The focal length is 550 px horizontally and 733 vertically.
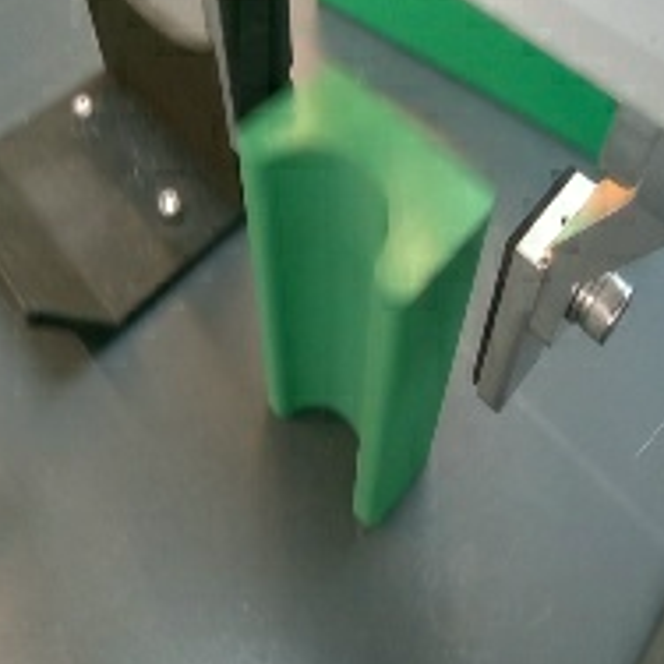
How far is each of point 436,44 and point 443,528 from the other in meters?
0.212

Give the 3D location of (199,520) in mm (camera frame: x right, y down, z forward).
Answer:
(-48, 52, 201)

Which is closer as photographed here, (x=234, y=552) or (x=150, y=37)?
(x=234, y=552)

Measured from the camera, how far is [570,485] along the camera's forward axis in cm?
20.7

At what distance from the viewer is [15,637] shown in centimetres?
18.3

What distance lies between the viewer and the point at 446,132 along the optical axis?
297 millimetres

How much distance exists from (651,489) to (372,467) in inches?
4.55

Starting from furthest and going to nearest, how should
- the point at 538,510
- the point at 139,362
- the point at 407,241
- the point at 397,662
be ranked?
the point at 139,362 > the point at 538,510 > the point at 397,662 > the point at 407,241

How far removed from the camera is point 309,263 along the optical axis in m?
0.169

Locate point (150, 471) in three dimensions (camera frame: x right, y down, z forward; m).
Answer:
(-0.069, 0.040, 0.209)

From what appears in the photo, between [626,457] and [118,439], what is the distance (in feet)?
0.653

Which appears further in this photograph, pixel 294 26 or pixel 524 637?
pixel 294 26

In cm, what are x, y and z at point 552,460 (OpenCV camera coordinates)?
(8.6, 3.8, 21.2)

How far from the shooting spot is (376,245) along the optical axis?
147 mm

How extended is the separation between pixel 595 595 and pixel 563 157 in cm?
17.3

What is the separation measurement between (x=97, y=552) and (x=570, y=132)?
26.8cm

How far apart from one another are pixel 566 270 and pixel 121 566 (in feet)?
0.543

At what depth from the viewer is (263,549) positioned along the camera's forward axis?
196mm

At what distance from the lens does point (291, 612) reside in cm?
18.7

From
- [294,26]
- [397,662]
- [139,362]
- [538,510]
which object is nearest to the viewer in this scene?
[397,662]

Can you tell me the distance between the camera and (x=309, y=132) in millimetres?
143

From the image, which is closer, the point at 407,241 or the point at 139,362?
the point at 407,241

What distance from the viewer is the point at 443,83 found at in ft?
1.037
